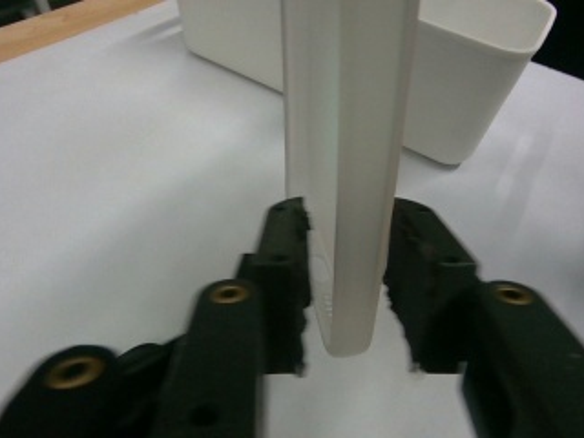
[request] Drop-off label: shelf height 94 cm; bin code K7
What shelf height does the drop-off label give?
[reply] 94 cm
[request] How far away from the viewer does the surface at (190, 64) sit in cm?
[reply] The camera is 34.8 cm from the surface at (190, 64).
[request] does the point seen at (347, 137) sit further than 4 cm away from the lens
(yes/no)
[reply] yes
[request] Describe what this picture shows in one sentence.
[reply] Two black gripper fingers are on either side of a tall, pale object with a raised edge, with white plastic containers behind it.
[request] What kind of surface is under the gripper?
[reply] A plain white surface
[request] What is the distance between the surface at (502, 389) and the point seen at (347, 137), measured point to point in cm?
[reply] That's roughly 4.6 cm.
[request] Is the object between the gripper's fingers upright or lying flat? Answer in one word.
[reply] Upright
